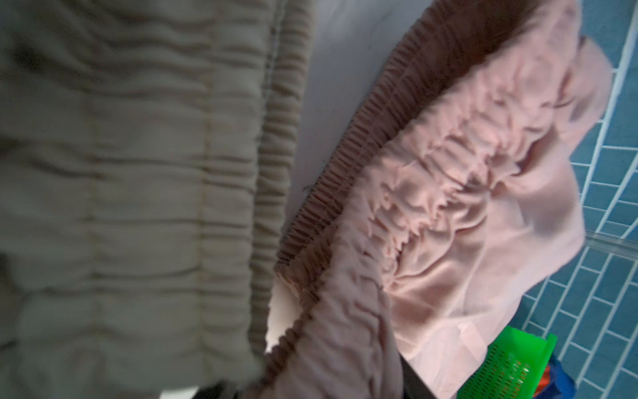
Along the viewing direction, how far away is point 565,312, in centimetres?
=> 60.9 cm
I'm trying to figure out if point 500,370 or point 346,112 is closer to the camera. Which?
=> Point 346,112
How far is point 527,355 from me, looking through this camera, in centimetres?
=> 41.8 cm
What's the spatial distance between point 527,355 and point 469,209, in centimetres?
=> 53.9 cm
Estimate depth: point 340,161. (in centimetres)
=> 9.8 cm
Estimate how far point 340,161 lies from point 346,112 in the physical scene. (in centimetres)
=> 1.9 cm
